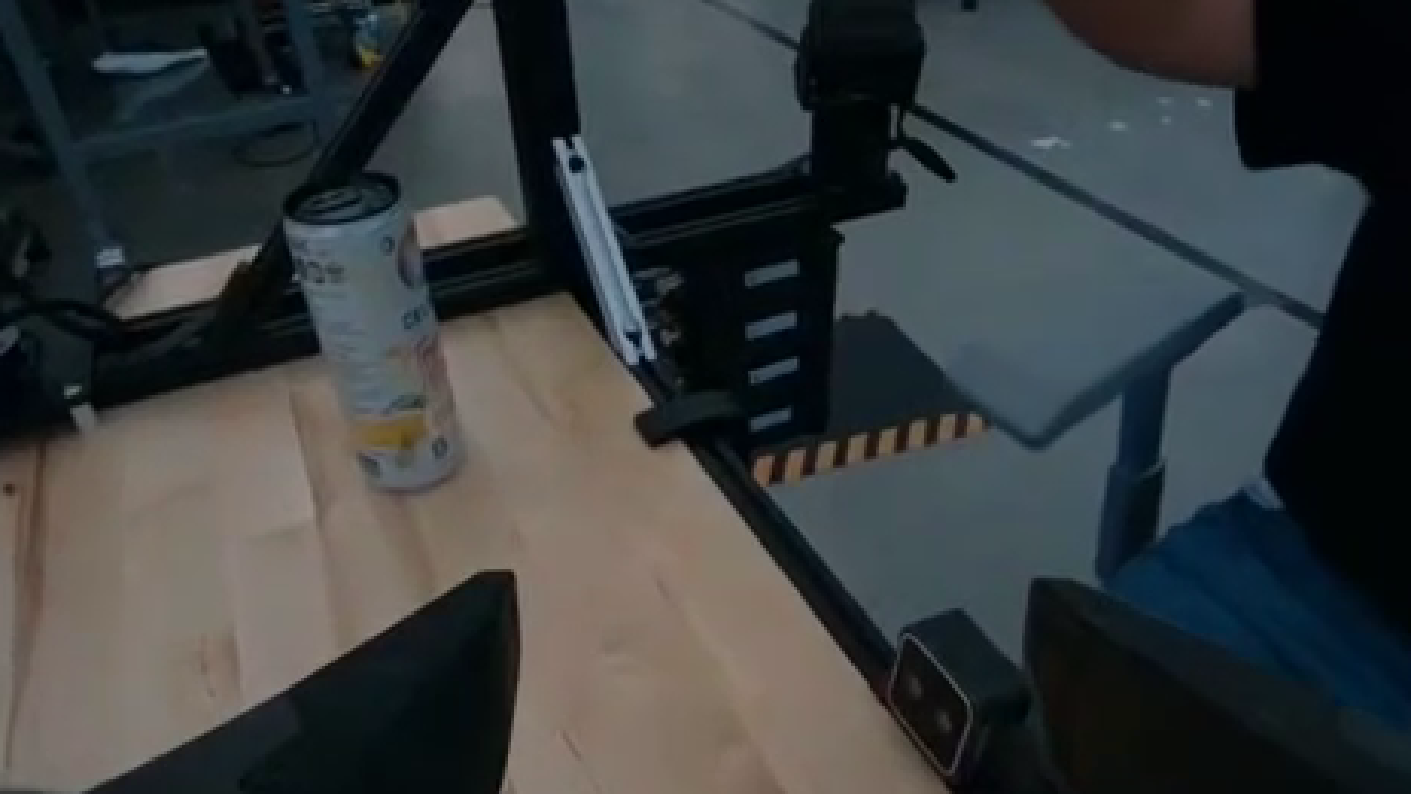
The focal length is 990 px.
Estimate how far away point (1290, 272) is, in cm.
232.7
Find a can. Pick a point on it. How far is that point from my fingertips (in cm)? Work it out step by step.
Where the fingertips would meet: at (800, 631), depth ~ 11.0 cm
Can: at (348, 220), depth ~ 43.5 cm
Forward = object depth - fingertip depth = 43.5 - 11.0 = 32.5 cm
Right of the fingertips ~ -17.0 cm
Down from the fingertips ~ -12.5 cm
Distance = sqrt(forward**2 + right**2 + down**2) = sqrt(32.5**2 + (-17.0)**2 + (-12.5)**2) = 38.7 cm
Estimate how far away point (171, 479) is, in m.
0.55
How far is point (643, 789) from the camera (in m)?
0.38
